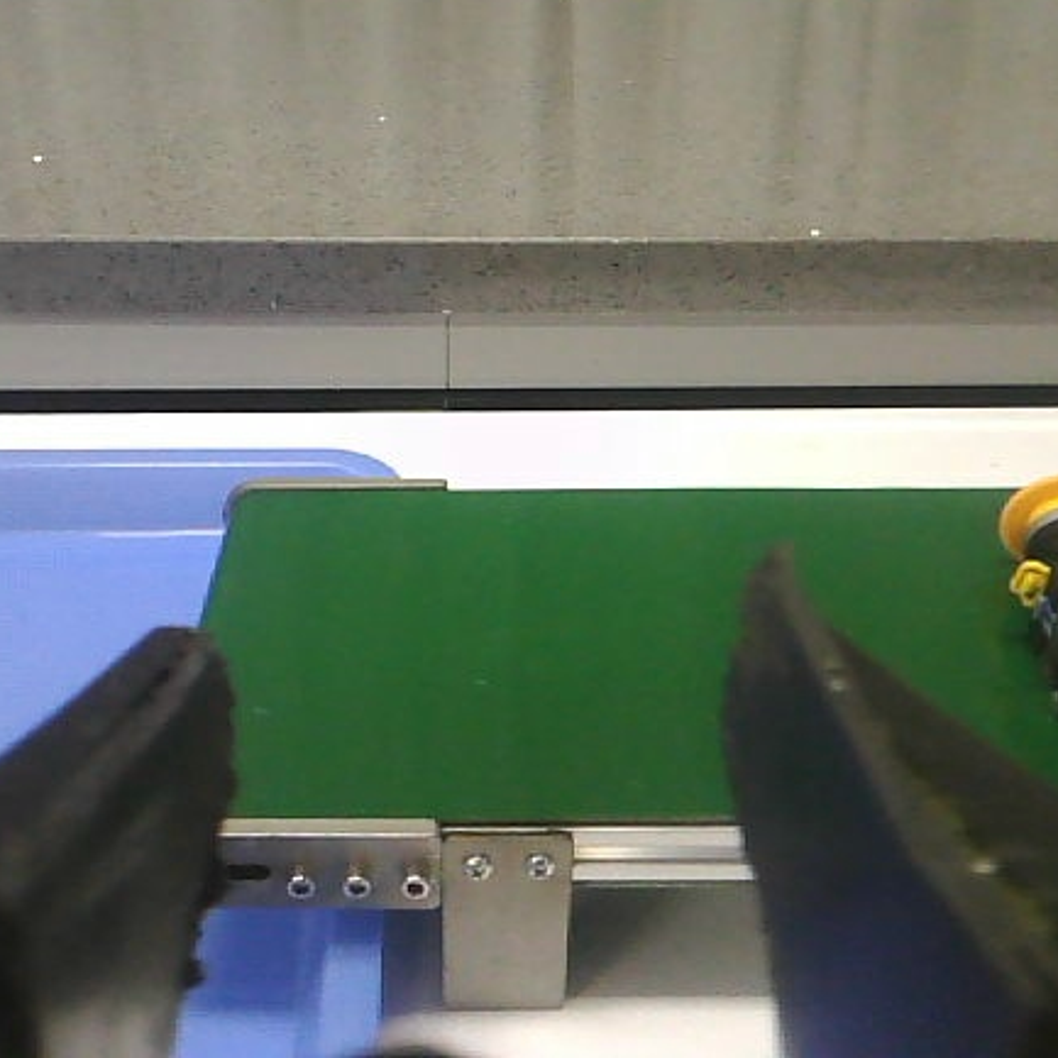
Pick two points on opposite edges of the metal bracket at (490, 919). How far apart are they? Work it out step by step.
Real size ≈ 3.3 cm
Edge pixels: (443, 919), (568, 919)
Size in the image = 568 - 443 = 125 px
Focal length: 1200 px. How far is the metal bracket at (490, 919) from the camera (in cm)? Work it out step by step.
Distance = focal length · real size / size in the image = 1200 · 3.3 / 125 = 31.7 cm
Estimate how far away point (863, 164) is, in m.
0.666
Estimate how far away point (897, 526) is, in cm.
41.8
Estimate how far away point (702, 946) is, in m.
0.354
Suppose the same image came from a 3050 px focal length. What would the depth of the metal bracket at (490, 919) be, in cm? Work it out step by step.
Distance = focal length · real size / size in the image = 3050 · 3.3 / 125 = 80.5 cm
